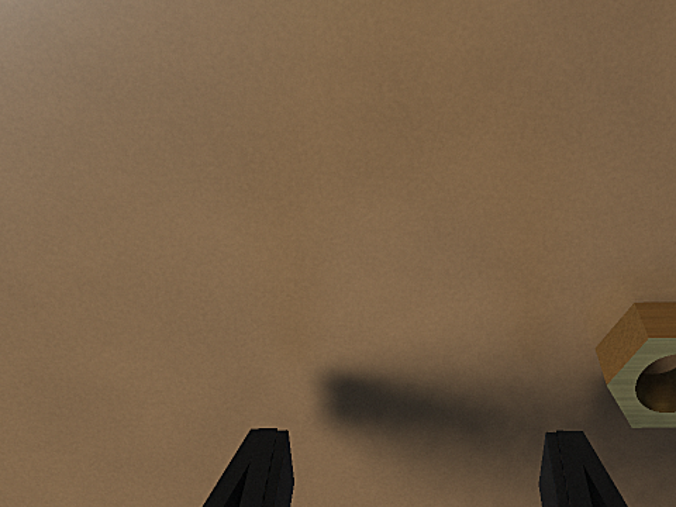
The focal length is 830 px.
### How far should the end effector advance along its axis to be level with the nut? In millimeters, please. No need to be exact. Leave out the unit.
13

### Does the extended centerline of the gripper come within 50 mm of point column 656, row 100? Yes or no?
no

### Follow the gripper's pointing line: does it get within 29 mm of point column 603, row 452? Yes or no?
no

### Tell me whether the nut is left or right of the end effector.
right

